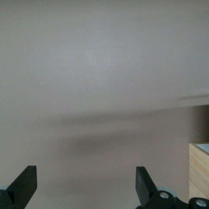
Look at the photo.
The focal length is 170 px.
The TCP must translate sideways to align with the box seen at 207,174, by 31.1 cm to the right.
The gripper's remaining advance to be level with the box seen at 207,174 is 28.2 cm.
